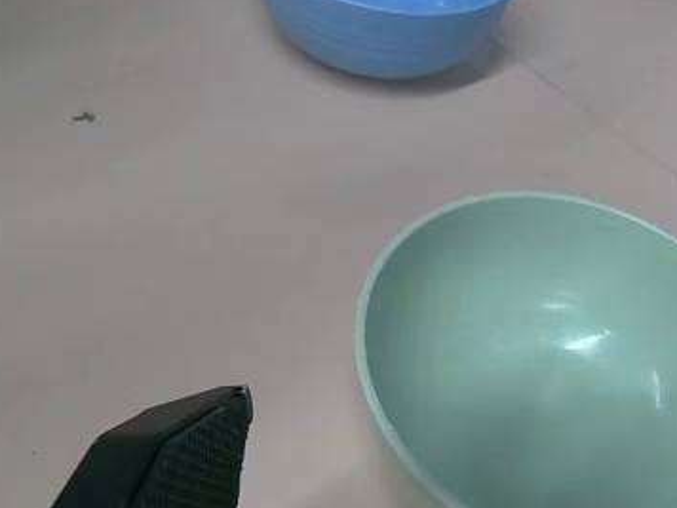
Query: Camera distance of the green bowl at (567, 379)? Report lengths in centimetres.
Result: 26.0
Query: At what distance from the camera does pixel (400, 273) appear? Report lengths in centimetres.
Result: 24.3
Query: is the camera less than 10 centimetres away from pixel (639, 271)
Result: no
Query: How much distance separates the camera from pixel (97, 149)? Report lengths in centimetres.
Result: 32.8
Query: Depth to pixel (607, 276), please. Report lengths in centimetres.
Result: 26.2
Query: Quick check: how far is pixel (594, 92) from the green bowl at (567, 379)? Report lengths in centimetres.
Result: 20.4
